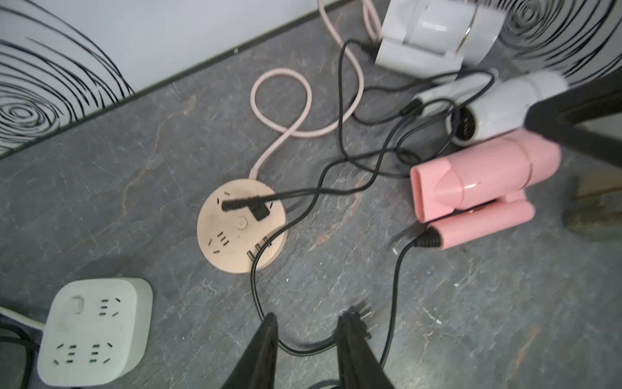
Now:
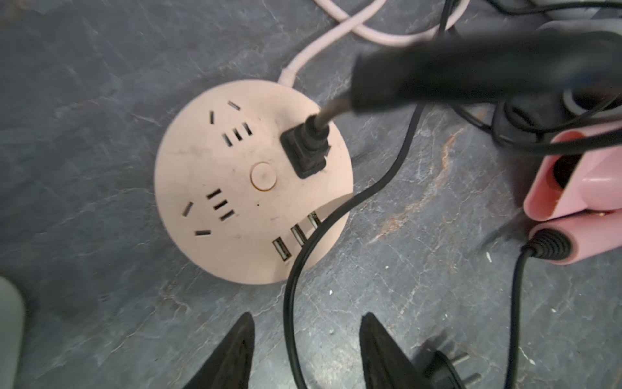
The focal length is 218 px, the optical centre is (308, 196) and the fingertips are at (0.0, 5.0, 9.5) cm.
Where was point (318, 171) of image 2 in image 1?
[266, 216]
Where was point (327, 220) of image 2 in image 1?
[269, 239]
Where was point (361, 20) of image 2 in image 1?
[294, 129]
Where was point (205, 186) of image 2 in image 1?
[216, 231]
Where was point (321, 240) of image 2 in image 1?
[269, 249]
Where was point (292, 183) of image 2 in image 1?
[254, 224]
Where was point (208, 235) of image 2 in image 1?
[218, 252]
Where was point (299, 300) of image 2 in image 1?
[270, 285]
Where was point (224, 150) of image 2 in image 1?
[223, 214]
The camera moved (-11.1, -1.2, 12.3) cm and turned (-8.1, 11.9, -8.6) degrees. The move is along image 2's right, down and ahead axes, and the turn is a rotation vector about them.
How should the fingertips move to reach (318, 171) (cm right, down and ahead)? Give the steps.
In image 1: (266, 216)
Lens distortion: small
With the camera's turn undone = (266, 216) rotated by (8.1, -11.9, 8.6) degrees = (216, 175)
Parallax in x = 216 − 318 = -102 px
Pixels from centre = 216 − 308 = -92 px
Depth = (focal length × move right − pixels from centre × move ahead) / parallax = (218 × (-11.1) − (-92) × 12.3) / (-102) = (-2419.8 − (-1131.6)) / (-102) = -1288.2 / (-102) = 12.6 cm
Right of the camera = (x − centre x) × depth / focal length = (318 − 308) × 12.6 / 218 = 0.6 cm
Down from the camera = (y − centre y) × depth / focal length = (171 − 196) × 12.6 / 218 = -1.4 cm
Offset = (right, down, depth) − fingertips = (0.6, -1.4, 12.6) − (0.0, 5.0, 9.5) = (0.6, -6.4, 3.1) cm
Would the fingertips close on that exact spot? no
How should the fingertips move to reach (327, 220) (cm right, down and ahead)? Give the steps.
In image 1: (269, 239)
Lens distortion: small
With the camera's turn undone = (269, 239) rotated by (8.1, -11.9, 8.6) degrees = (217, 199)
Parallax in x = 217 − 327 = -110 px
Pixels from centre = 217 − 308 = -91 px
Depth = (focal length × move right − pixels from centre × move ahead) / parallax = (218 × (-11.1) − (-91) × 12.3) / (-110) = (-2419.8 − (-1119.3)) / (-110) = -1300.5 / (-110) = 11.8 cm
Right of the camera = (x − centre x) × depth / focal length = (327 − 308) × 11.8 / 218 = 1.0 cm
Down from the camera = (y − centre y) × depth / focal length = (220 − 196) × 11.8 / 218 = 1.3 cm
Offset = (right, down, depth) − fingertips = (1.0, 1.3, 11.8) − (0.0, 5.0, 9.5) = (1.0, -3.7, 2.3) cm
Would the fingertips close on that exact spot? no
